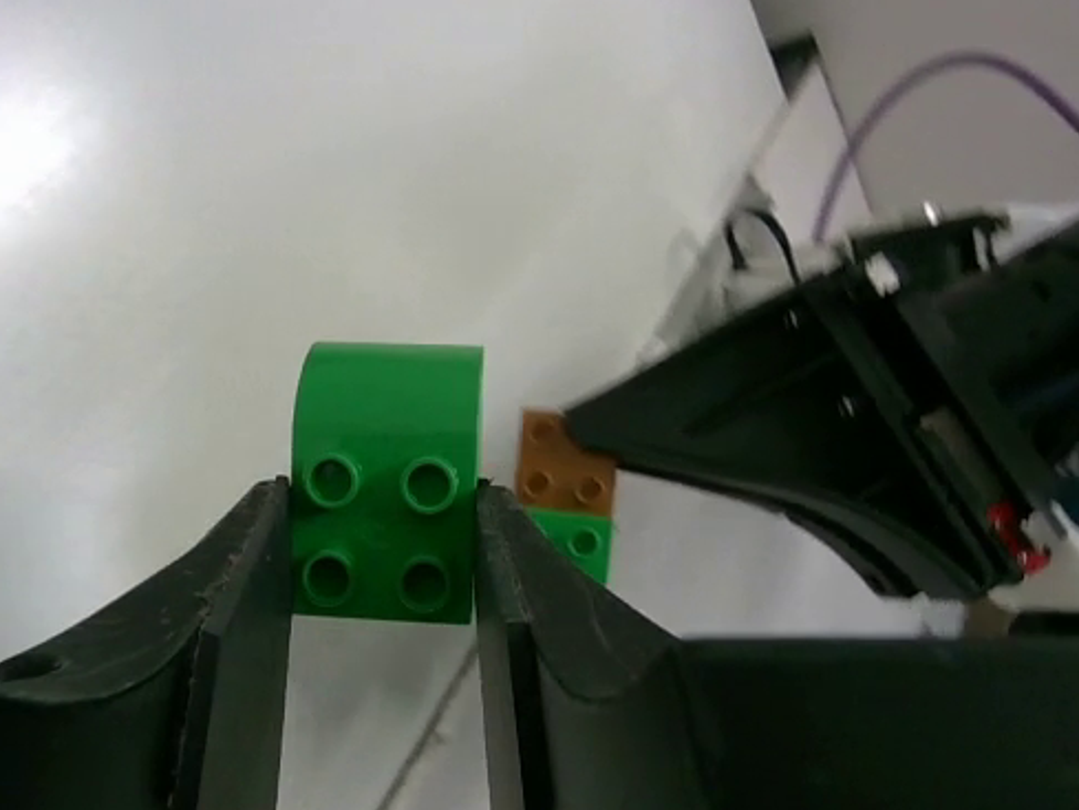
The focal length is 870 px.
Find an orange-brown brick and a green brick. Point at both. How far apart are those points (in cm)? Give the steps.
Orange-brown brick: pixel (561, 475), depth ≈ 26.6 cm
Green brick: pixel (385, 453), depth ≈ 14.5 cm
Difference across the image ≈ 5.1 cm
Depth difference = 26.6 - 14.5 = 12.1 cm
Distance = sqrt(difference across the image^2 + depth difference^2) = sqrt(5.1^2 + 12.1^2) = 13.1 cm
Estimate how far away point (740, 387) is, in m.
0.26
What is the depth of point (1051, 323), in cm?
24.5
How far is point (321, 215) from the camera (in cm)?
36.1
